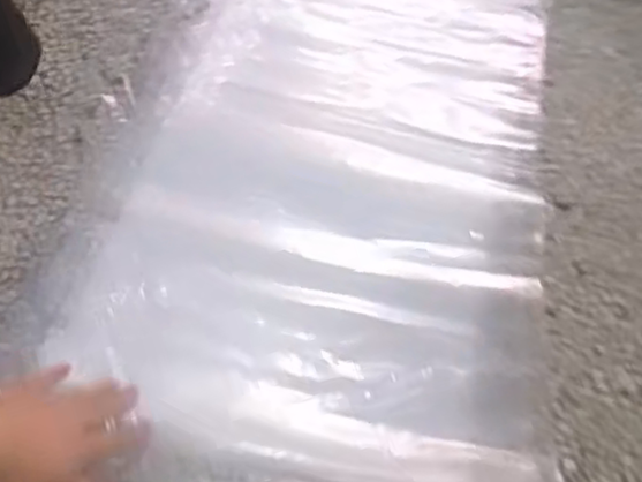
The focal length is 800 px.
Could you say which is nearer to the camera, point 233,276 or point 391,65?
point 233,276

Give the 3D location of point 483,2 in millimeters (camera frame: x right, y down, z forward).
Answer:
(193, -291, 1044)

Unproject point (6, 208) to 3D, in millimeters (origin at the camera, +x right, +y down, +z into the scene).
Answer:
(-295, -32, 721)

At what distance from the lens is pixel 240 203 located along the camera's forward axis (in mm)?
763

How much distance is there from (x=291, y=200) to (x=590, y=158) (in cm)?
33.3

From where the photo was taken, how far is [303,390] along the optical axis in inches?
25.99

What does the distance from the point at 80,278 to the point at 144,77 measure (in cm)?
27.5

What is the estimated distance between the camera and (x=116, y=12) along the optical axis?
934mm

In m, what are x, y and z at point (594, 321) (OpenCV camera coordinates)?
(0.237, 0.072, 0.764)

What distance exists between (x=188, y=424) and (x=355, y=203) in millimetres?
282

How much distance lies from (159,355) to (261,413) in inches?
3.79

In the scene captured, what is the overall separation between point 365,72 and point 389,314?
322mm

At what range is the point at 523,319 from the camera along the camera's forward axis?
747 millimetres

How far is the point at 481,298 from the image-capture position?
29.62 inches

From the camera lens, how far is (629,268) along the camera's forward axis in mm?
815

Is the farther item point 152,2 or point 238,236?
point 152,2

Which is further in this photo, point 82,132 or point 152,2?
point 152,2

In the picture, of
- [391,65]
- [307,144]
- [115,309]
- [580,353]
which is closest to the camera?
[115,309]

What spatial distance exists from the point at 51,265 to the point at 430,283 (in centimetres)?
34.3

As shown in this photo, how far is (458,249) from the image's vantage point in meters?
0.776

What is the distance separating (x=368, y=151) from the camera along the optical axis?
0.840 meters

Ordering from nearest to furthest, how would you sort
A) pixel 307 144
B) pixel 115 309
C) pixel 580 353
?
pixel 115 309
pixel 580 353
pixel 307 144

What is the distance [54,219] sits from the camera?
72.5 centimetres
